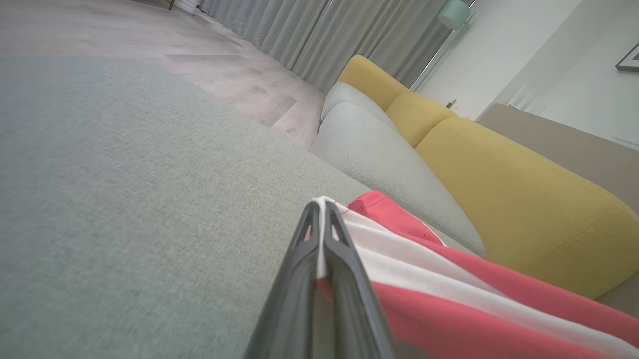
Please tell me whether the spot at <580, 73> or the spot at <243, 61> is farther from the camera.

The spot at <243, 61> lies farther out.

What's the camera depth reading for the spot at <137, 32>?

That's 1.4 m.

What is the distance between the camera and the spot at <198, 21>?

2.5 m from the camera.

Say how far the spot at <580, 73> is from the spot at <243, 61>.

2.5 m or so.

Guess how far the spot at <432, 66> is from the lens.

Roughly 3.1 m.

